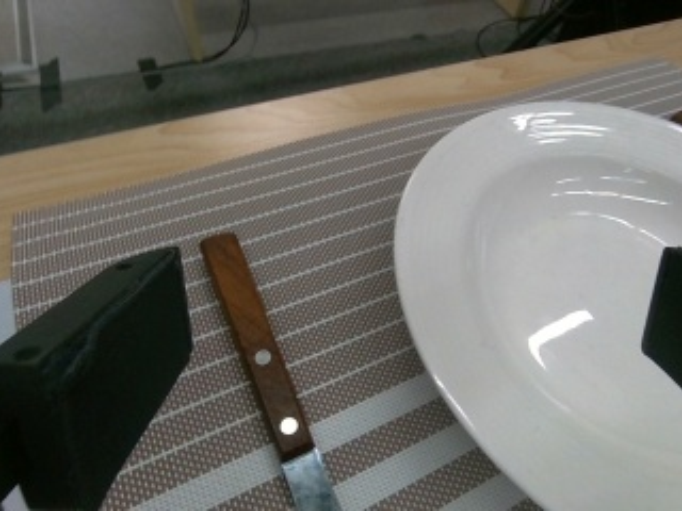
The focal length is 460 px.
Query: Tell me the distance between the camera and the plate at column 597, row 297.
[A] 5 inches
[B] 8 inches
Result: B
Query: Estimate depth: the knife handle at column 256, row 341.
[A] 7 inches
[B] 4 inches
Result: A
Query: Depth estimate for the spot at pixel column 672, row 473, please.
[A] 12 inches
[B] 3 inches
[C] 6 inches
Result: C
Query: Which has the larger depth value, the spot at pixel column 393, row 380 or the spot at pixel column 43, row 237?
[A] the spot at pixel column 393, row 380
[B] the spot at pixel column 43, row 237
Result: B
Query: Tell me how far into the scene the spot at pixel column 288, row 43 sits, measured from the camera.
[A] 60 inches
[B] 21 inches
[C] 35 inches
Result: A
Query: Please tell me whether the spot at pixel column 167, row 456 or the spot at pixel column 126, row 243 is farther from the camera.
[A] the spot at pixel column 126, row 243
[B] the spot at pixel column 167, row 456
Result: A
Query: What's the z-distance of the spot at pixel column 307, row 388 from the camera?
[A] 10 inches
[B] 7 inches
Result: B
Query: The spot at pixel column 672, row 473 to the plate at column 597, row 297, how far? Round it.
Result: 3 inches
